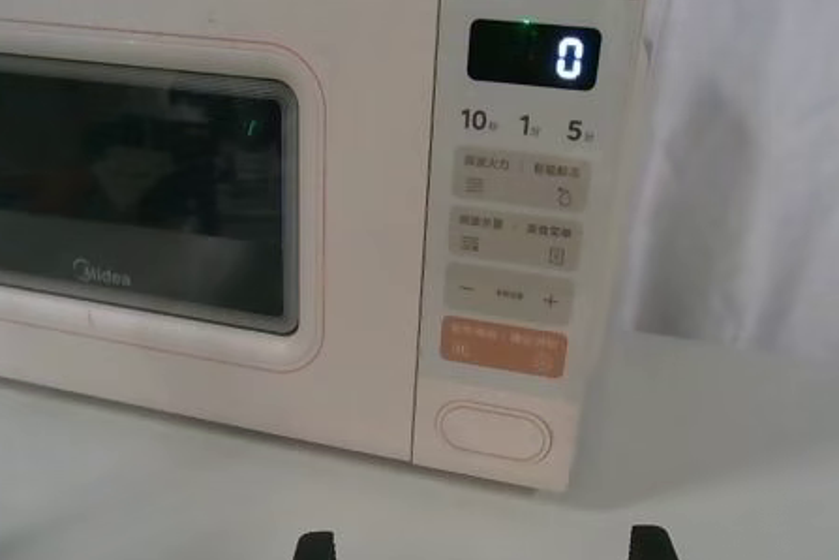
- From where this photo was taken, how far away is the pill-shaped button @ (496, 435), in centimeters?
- 36.4 cm
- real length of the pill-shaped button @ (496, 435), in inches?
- 2.2 in
